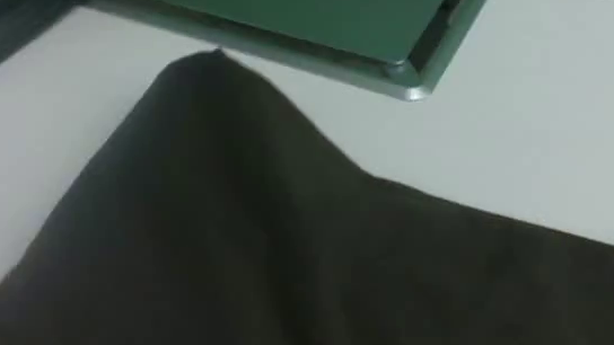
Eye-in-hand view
How far is point (330, 210) from where the picture was taken, in millimetres? Roughly is fine. Reply in plain English. The camera is separated from point (330, 210) by 447 mm.
How far into the scene is point (316, 284), counting from the camera, in millimetres? Roughly is fine. Reply in plain English. Point (316, 284) sits 419 mm from the camera.
What's the depth of point (551, 65) in this frame, in millimetres? Roughly is fine. Reply in plain English. Point (551, 65) sits 555 mm from the camera.
Give me the depth of point (586, 135). In millimetres, please. Roughly is fine. Reply in plain English. The camera depth at point (586, 135) is 519 mm.
Along the viewing direction, how far away is point (195, 23), in millimetres? Roughly is fine. Reply in plain English. In this image, the depth of point (195, 23) is roughly 603 mm.
Depth reading at point (329, 138), in millimetres? Roughly is fine. Reply in plain English. The camera sees point (329, 138) at a depth of 535 mm.
Tell me the distance from the viewpoint to point (466, 49). In millimetres, please. Roughly is fine. Reply in plain English. The range from the camera to point (466, 49) is 570 mm.
